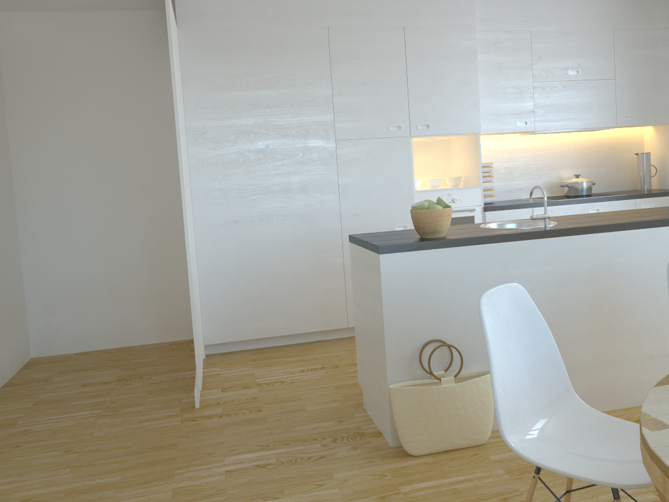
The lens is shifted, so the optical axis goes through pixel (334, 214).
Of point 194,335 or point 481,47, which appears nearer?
point 194,335

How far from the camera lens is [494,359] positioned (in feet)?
5.57

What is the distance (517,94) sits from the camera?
4.92m

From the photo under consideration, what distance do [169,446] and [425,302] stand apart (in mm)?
1460

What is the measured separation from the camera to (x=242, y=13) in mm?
4210

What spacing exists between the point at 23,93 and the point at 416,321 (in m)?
3.62

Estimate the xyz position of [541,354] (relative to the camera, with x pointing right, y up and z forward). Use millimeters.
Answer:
(671, -454, 1876)

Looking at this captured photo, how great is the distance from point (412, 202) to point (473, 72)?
3.76 ft

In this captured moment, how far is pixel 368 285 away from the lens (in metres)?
2.89

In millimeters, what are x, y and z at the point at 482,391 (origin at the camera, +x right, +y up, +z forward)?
(677, -811, 2645)

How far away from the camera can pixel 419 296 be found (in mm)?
2695

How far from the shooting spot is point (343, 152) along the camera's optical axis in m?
4.42

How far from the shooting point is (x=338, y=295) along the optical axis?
447 centimetres

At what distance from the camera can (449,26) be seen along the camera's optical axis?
4.55 metres

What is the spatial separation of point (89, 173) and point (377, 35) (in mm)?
2526

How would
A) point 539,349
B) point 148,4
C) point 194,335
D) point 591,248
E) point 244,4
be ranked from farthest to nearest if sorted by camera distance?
1. point 148,4
2. point 244,4
3. point 194,335
4. point 591,248
5. point 539,349

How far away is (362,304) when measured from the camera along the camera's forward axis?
3.04 metres

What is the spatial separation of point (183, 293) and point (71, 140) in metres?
1.51

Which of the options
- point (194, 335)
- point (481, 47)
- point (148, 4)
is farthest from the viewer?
point (481, 47)

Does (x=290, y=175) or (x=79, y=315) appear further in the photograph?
(x=79, y=315)

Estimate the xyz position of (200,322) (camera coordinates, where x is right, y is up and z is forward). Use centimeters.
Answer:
(-94, -76, 407)

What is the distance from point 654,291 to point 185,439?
98.8 inches

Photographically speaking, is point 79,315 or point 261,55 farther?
point 79,315
